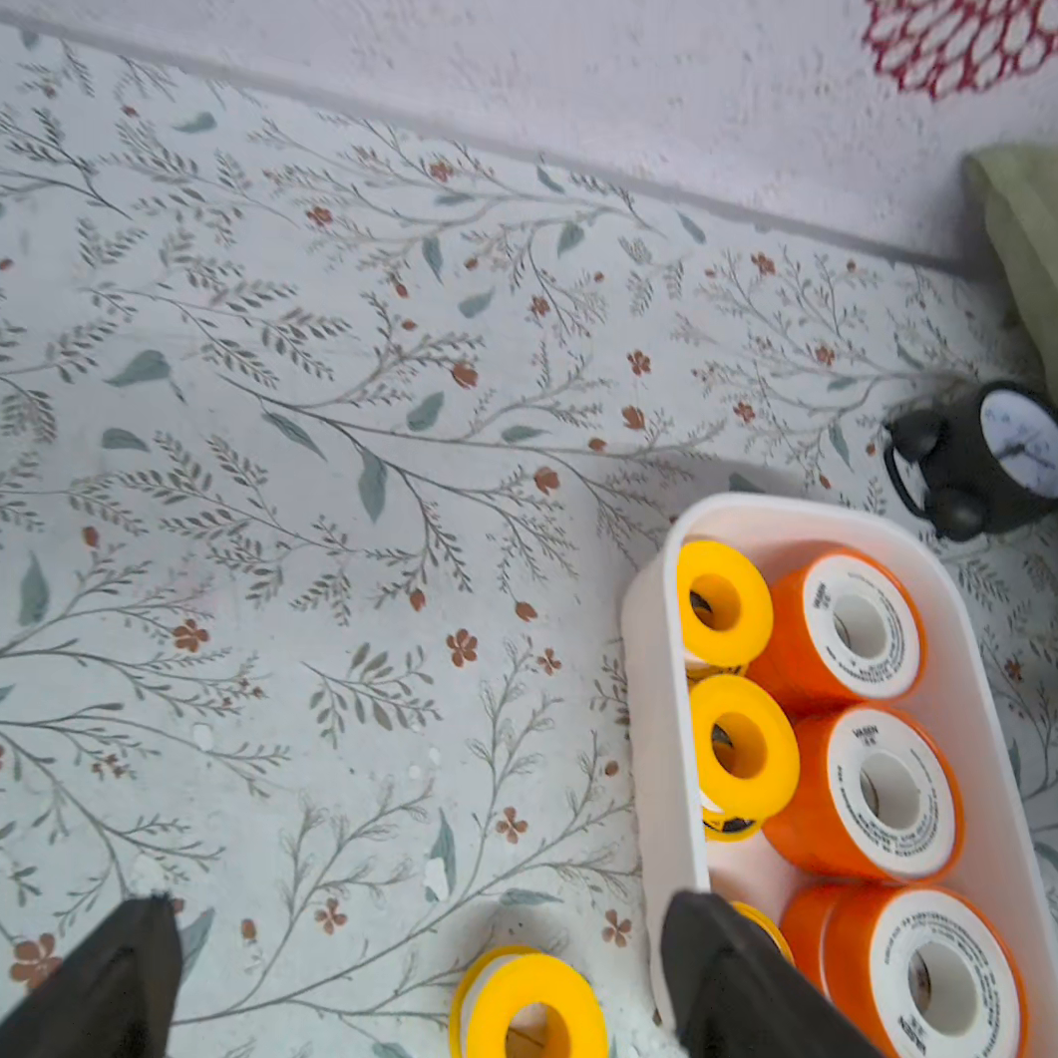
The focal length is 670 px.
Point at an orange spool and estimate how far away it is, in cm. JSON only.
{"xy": [841, 654], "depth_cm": 31.3}
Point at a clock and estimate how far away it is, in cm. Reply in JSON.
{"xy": [994, 451], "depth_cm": 41.8}
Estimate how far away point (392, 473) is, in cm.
34.9
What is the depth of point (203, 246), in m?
0.370
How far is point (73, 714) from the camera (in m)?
0.279
